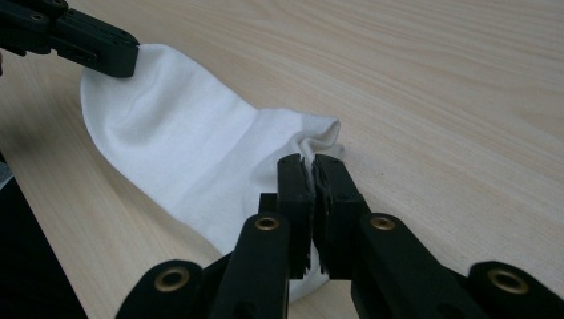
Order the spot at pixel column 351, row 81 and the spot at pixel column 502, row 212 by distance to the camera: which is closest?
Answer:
The spot at pixel column 502, row 212
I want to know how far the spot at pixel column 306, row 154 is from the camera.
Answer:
About 4.9 inches
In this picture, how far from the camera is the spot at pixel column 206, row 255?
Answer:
About 6.2 inches
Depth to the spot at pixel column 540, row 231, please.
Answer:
About 5.3 inches
